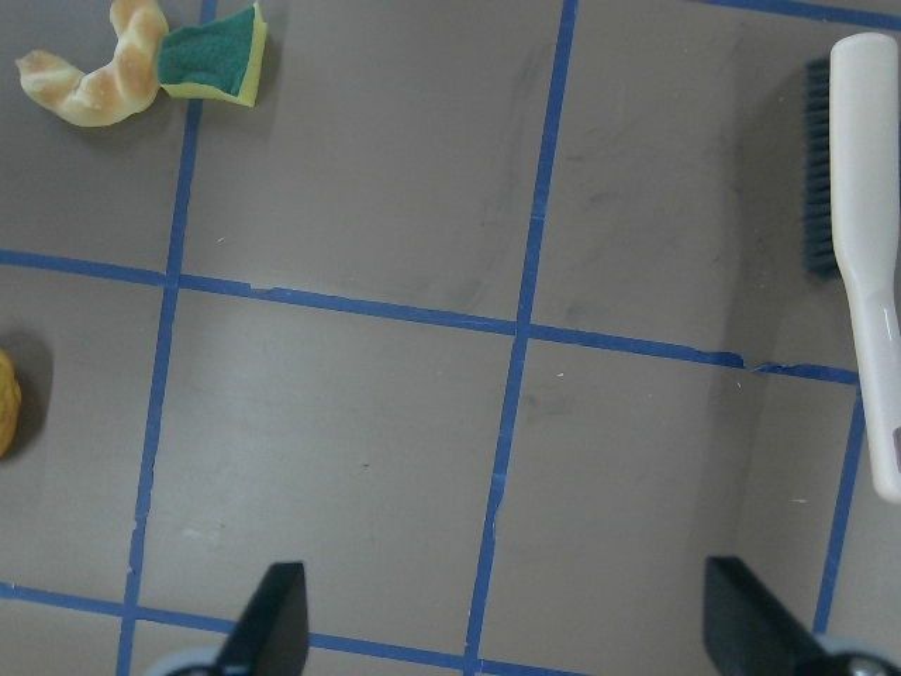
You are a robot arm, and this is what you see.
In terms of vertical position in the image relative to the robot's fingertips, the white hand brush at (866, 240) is further up.
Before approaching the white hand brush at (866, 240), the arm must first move 23 centimetres to the right and 10 centimetres up.
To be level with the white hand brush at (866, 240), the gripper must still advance 24 centimetres.
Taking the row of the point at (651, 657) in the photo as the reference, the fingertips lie above it.
